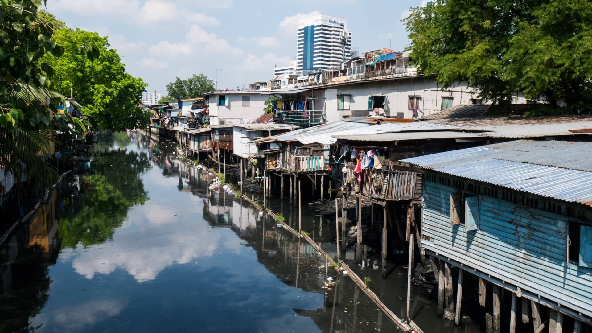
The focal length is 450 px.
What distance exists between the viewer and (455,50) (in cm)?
1950

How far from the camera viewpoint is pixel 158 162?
47156 millimetres

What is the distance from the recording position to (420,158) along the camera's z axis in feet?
42.5

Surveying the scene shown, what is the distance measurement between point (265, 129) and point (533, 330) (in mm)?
23398

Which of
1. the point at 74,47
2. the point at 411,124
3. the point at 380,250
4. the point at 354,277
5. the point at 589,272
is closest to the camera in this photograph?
the point at 589,272

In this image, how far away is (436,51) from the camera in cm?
2045

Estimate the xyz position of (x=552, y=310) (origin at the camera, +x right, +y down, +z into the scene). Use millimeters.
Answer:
(4976, 2801, 8836)

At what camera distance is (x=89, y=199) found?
2708cm

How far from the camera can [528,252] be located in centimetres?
913

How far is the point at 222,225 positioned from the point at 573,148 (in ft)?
49.7

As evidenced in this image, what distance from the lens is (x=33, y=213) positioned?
22422 mm

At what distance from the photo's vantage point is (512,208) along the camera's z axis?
31.2 ft

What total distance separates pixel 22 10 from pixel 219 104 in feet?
120

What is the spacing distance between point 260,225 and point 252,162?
960 centimetres

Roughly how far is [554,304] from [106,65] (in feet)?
144

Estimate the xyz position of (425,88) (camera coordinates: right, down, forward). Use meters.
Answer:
(7.55, -4.56, 26.42)

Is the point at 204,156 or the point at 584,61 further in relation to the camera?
the point at 204,156

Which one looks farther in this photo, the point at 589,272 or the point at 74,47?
the point at 74,47

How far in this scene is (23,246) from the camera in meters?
17.5

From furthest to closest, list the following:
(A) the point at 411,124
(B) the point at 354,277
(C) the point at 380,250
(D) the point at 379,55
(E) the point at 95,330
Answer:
(D) the point at 379,55
(A) the point at 411,124
(C) the point at 380,250
(B) the point at 354,277
(E) the point at 95,330

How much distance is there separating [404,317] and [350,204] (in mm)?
11398

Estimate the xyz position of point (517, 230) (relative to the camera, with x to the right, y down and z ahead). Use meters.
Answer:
(4.58, 1.32, 9.39)
